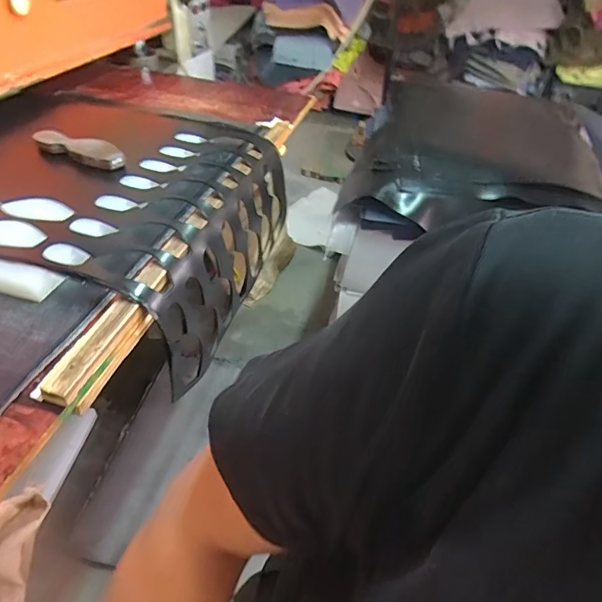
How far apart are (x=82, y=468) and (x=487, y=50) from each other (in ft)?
8.969

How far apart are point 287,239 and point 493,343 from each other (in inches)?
79.33

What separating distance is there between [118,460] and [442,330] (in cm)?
139.0

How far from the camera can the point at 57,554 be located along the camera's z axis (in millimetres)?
1130

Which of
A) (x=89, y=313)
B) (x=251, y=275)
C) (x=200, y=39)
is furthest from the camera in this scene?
(x=200, y=39)

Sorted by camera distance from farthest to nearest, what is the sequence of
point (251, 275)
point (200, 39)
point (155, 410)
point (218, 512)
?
1. point (200, 39)
2. point (155, 410)
3. point (251, 275)
4. point (218, 512)

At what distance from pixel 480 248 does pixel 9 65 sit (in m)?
1.250

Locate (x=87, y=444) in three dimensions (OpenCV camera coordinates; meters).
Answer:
(-0.681, 0.457, 1.420)

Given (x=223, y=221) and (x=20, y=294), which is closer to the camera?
(x=20, y=294)

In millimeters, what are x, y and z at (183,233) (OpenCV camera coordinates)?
(-188, -108, 713)

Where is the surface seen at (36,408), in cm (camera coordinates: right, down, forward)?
(-29.7, 12.1, 49.8)

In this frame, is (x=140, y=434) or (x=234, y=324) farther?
(x=234, y=324)

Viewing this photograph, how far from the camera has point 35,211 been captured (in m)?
0.716

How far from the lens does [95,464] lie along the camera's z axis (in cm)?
141.8

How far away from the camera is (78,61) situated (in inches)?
45.04

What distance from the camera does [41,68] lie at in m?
1.069

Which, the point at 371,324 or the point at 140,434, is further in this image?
the point at 140,434

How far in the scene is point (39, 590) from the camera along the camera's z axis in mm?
1105

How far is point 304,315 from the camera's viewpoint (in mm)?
1900

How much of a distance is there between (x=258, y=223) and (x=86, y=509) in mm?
920

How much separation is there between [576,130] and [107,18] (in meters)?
1.606

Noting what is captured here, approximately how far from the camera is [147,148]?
97.4 centimetres

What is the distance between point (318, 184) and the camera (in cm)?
270.5
